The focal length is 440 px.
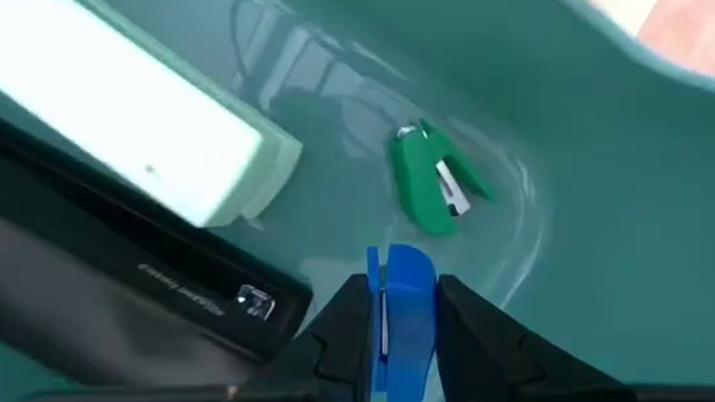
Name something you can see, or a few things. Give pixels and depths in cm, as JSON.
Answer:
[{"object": "small blue stapler remover", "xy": [399, 321], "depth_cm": 9.5}, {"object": "green stapler remover", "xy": [427, 192], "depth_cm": 15.0}, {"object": "pale mint stapler", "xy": [127, 115], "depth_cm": 10.1}, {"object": "dark stapler", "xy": [99, 284], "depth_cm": 10.4}]

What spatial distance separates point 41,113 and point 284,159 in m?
0.067

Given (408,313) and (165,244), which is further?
(165,244)

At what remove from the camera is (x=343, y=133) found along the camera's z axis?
0.156 m

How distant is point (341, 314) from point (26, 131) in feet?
0.403

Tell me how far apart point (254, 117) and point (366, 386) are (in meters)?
0.098

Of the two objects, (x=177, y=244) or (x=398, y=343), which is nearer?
(x=398, y=343)

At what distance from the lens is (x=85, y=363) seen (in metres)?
0.107

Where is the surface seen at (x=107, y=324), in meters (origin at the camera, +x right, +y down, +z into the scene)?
(-0.061, 0.030, 0.106)

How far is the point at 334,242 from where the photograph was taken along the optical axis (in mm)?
163

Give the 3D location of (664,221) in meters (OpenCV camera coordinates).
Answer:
(0.084, 0.006, 0.118)

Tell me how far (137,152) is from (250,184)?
0.027m

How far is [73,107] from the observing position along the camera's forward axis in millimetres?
102

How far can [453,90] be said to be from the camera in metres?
0.149

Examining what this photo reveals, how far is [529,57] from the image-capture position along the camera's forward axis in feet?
0.360

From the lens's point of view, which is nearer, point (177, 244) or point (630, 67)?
point (630, 67)

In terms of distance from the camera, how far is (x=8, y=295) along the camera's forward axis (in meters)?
0.104

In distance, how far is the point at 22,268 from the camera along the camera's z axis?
0.103 metres
